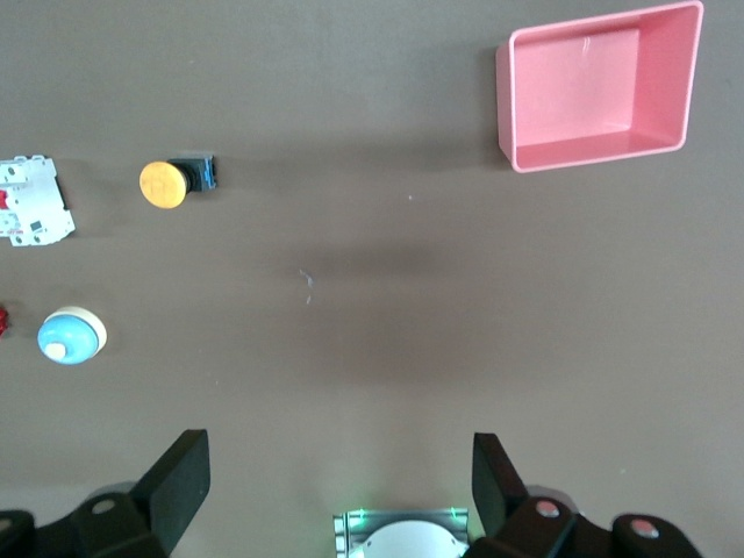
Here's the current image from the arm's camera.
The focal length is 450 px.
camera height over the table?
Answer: about 45.4 centimetres
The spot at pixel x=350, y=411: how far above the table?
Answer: about 0.0 centimetres
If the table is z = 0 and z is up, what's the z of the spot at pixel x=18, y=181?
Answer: about 4.6 centimetres
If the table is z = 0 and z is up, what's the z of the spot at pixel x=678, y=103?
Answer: about 6.3 centimetres
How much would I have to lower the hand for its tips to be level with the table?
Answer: about 33.0 centimetres
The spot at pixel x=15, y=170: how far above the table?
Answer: about 4.4 centimetres
